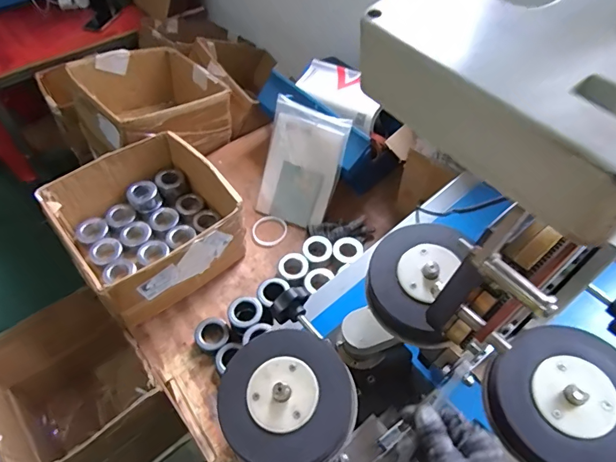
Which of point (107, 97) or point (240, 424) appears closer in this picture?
point (240, 424)

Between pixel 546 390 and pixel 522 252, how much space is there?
5.35 inches

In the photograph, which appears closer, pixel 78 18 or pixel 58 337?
pixel 58 337

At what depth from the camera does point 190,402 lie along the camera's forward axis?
0.798 m

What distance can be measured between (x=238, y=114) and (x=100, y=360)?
760mm

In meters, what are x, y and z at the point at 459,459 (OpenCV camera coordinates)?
(0.124, 0.188, 0.351)

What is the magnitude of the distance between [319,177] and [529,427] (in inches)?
28.18

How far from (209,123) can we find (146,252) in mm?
385

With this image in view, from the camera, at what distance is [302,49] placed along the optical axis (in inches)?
73.94

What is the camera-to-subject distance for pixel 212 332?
856mm

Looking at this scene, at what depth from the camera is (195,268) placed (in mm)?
863

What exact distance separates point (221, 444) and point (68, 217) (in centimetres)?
58.8

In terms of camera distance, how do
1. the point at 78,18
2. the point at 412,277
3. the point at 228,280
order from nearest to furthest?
the point at 412,277 < the point at 228,280 < the point at 78,18

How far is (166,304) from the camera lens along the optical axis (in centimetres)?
87.5

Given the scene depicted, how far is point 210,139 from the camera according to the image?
1.158 meters

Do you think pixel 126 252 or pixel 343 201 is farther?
pixel 343 201

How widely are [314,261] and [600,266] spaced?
56.7 cm

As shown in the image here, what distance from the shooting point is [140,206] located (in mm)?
1002

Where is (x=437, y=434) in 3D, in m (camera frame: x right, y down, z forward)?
(0.113, 0.178, 0.373)

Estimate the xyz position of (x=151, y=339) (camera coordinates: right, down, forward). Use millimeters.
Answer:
(-321, 223, 869)

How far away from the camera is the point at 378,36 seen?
0.527 feet

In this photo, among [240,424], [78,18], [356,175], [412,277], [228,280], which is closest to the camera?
[240,424]

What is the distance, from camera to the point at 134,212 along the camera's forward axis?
101.9 cm
